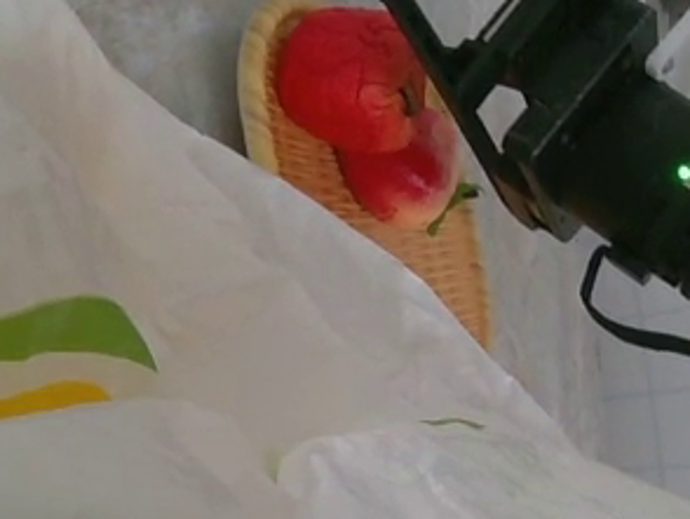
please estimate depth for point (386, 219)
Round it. 45 cm.
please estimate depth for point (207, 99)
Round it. 39 cm.
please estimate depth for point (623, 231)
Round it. 32 cm.
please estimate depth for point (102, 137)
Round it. 27 cm.
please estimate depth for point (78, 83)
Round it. 27 cm.
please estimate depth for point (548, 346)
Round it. 68 cm.
